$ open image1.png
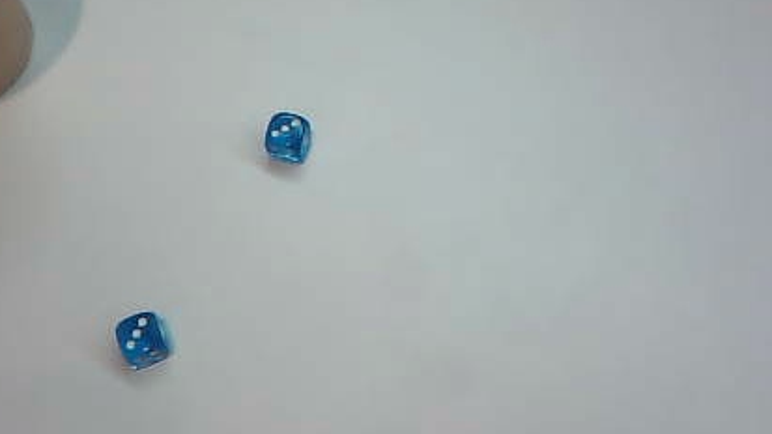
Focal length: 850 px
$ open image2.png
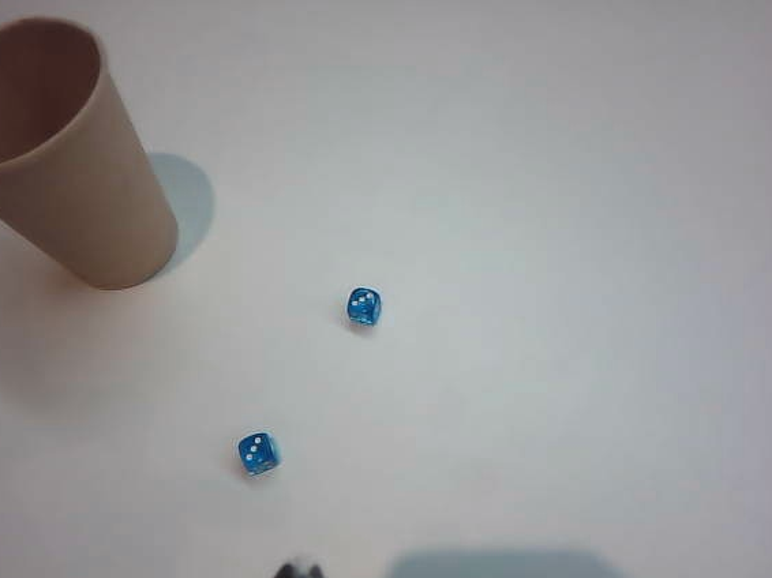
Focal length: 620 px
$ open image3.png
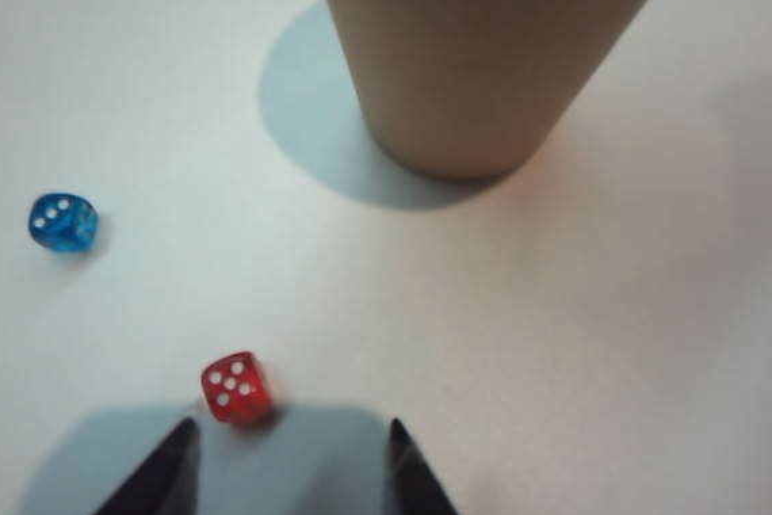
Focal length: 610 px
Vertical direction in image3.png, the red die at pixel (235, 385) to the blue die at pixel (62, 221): up.
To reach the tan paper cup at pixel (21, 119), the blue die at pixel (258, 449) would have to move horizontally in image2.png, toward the left.
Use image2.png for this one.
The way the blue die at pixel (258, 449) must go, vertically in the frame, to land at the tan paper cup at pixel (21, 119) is up.
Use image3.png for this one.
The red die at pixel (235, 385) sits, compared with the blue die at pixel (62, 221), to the right in the photo.
